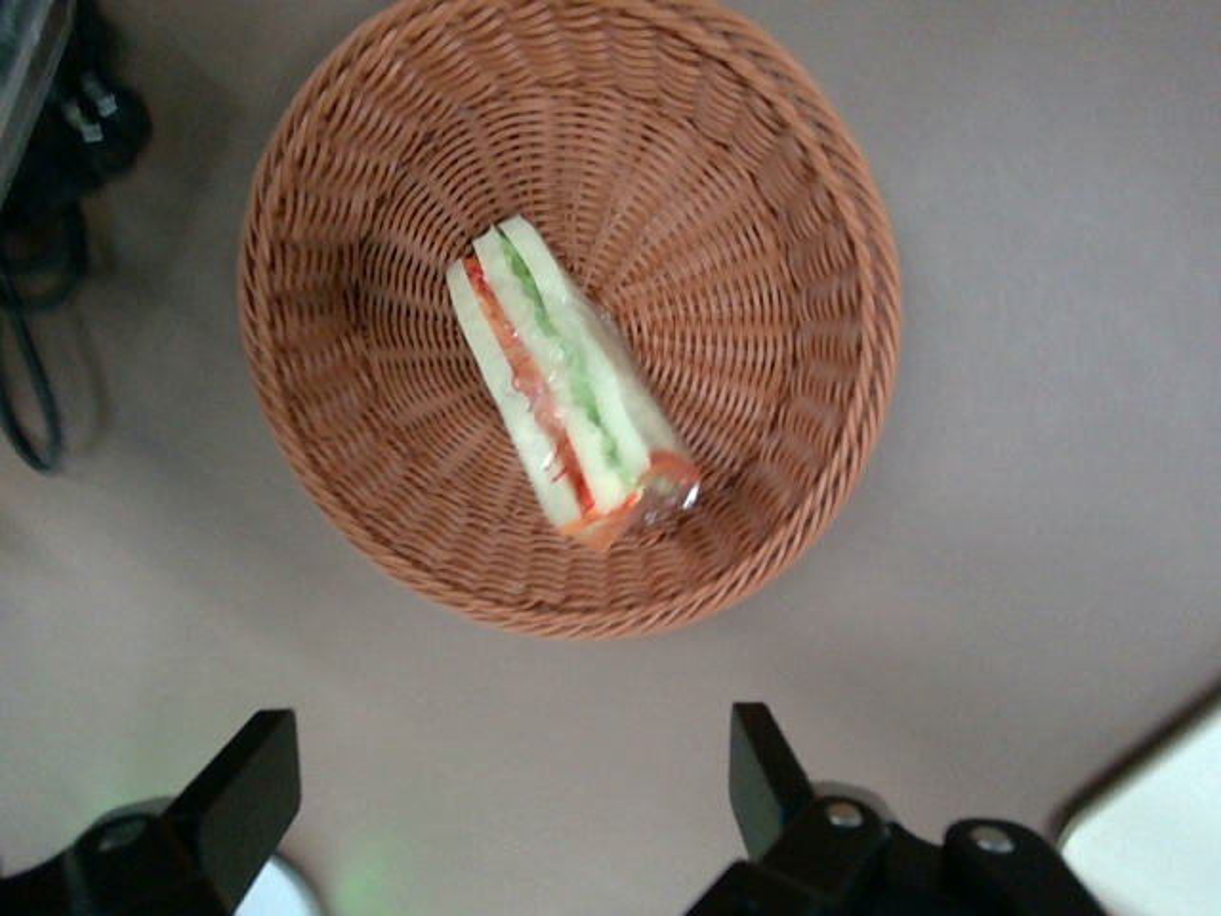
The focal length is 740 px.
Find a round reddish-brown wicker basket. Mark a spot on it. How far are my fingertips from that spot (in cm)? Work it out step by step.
Where the fingertips would meet: at (560, 705), depth ≈ 16.3 cm
Round reddish-brown wicker basket: at (804, 210), depth ≈ 31.0 cm
Ahead = object depth - fingertip depth = 31.0 - 16.3 = 14.7 cm
Right of the fingertips ≈ 9.1 cm
Down from the fingertips ≈ -16.0 cm
Straight-line distance = √(ahead² + right² + down²) = √(14.7² + 9.1² + (-16.0)²) = 23.6 cm
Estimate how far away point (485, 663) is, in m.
0.454
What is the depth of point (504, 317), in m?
0.309
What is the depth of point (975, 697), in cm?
41.4
